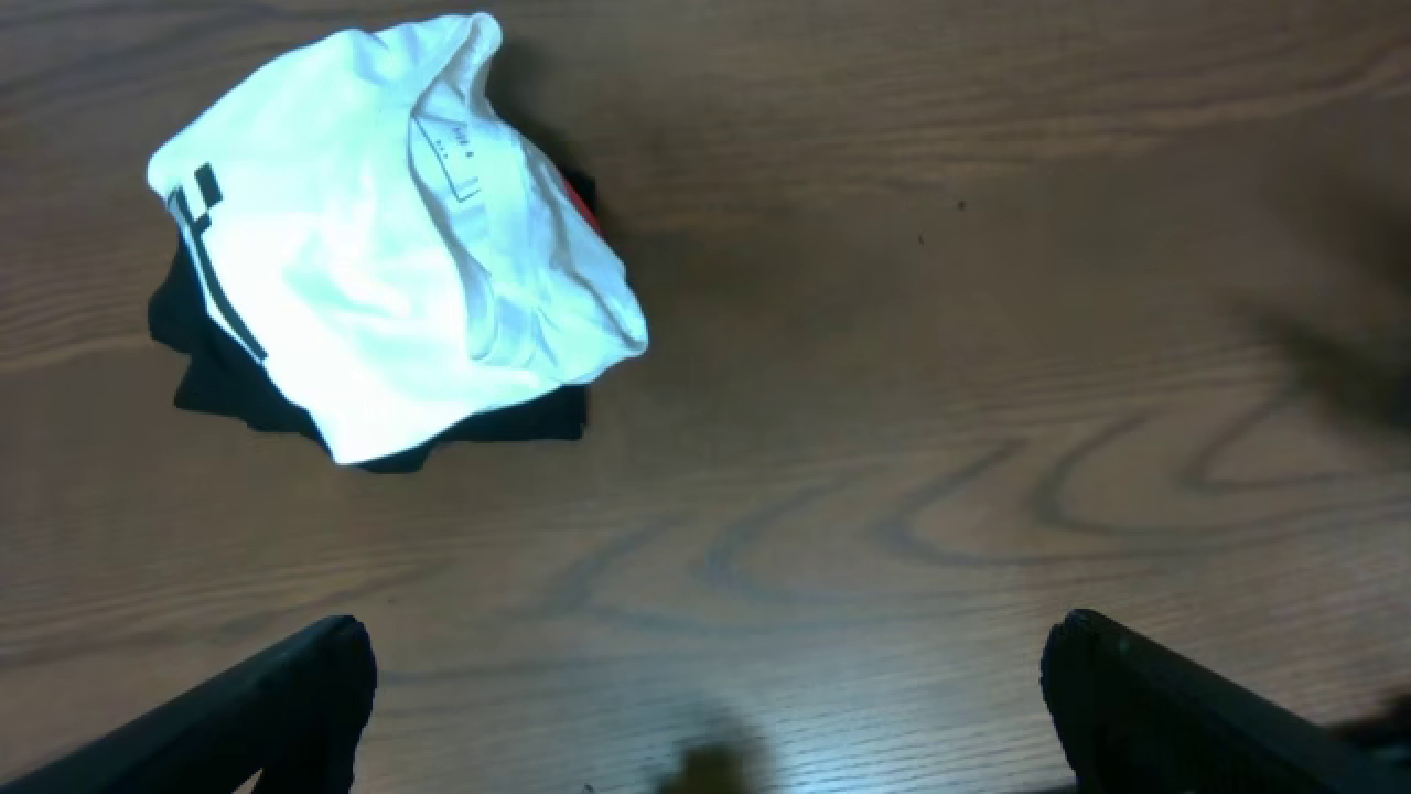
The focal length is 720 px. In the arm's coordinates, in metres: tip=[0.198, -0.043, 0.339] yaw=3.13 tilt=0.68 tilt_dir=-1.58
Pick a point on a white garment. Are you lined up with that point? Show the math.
White garment: at (413, 272)
Where the gripper would land if lowered straight down: (712, 583)
Offset right in the image ≈ -0.144 m
Offset up in the image ≈ 0.146 m
Image right, in the arm's axes = (cos(yaw), sin(yaw)) = (cos(3.13), sin(3.13)) = (-1.000, 0.012)
Image up, in the arm's axes = (-sin(yaw), cos(yaw)) = (-0.012, -1.000)
Move = offset right × image right + offset up × image up = -0.144 × (-1.000, 0.012) + 0.146 × (-0.012, -1.000) = (0.142, -0.148) m
New position = tip + move = (0.198, -0.043) + (0.142, -0.148) = (0.340, -0.191) m
Length of the move = √(0.142² + (-0.148)²) = 0.205 m
Lined up (within 0.02 m)? 0.205 ≥ 0.02, so no
